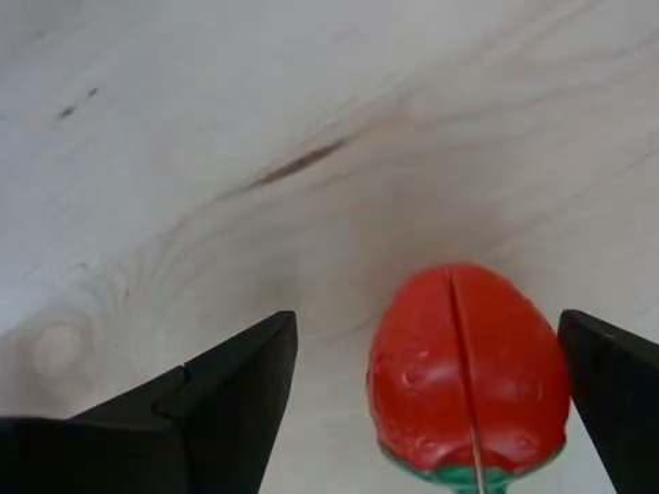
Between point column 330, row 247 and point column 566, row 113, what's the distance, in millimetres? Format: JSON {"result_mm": 67}
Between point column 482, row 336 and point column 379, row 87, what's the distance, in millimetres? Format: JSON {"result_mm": 62}
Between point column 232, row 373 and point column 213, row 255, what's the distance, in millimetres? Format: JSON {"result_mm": 49}
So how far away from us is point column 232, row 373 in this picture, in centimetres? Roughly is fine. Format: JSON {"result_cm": 7}
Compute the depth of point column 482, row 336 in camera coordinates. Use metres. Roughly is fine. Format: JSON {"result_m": 0.08}
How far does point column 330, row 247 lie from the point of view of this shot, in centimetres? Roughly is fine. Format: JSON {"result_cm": 11}
